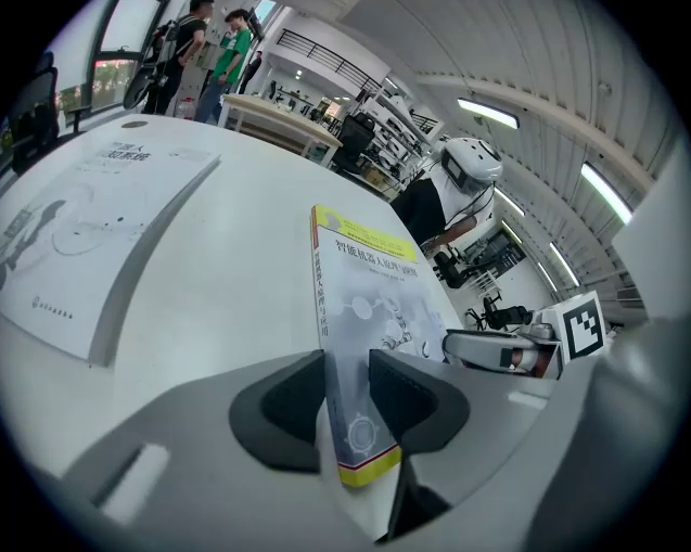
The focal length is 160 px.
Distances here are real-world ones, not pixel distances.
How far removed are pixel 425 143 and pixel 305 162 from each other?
14.734 ft

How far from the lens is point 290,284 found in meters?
0.13

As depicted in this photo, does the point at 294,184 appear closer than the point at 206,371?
No

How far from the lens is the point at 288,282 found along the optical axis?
13.2 cm

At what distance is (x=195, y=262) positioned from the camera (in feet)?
0.30

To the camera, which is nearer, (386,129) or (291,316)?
(291,316)

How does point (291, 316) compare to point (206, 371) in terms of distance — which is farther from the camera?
point (291, 316)

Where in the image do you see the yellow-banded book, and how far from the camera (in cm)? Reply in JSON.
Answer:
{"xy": [373, 292], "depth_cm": 17.3}

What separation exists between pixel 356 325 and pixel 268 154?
34.8 cm

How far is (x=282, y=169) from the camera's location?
9.90 inches

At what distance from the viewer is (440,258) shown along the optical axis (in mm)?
1831

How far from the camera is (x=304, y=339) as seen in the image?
11.0 cm

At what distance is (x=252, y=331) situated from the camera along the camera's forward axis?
0.09 metres

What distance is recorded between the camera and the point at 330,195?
0.29m

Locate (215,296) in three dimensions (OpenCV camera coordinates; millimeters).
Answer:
(-86, 14, 91)

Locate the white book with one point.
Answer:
(87, 231)

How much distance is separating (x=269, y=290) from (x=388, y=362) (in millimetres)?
96

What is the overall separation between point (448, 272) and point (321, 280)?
6.809 feet

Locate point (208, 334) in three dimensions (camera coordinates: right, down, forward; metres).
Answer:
(-0.080, 0.035, 0.077)
